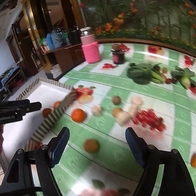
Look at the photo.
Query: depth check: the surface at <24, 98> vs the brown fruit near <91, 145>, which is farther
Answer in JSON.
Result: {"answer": "surface at <24, 98>"}
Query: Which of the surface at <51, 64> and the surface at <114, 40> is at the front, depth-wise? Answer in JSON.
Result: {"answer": "surface at <114, 40>"}
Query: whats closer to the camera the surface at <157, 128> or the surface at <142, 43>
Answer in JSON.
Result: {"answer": "surface at <157, 128>"}
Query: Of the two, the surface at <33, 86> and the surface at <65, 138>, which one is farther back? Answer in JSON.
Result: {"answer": "surface at <33, 86>"}
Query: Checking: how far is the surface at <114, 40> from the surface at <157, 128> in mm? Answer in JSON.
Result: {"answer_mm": 1157}
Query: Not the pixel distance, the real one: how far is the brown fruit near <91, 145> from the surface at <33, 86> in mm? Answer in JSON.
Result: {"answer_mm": 348}
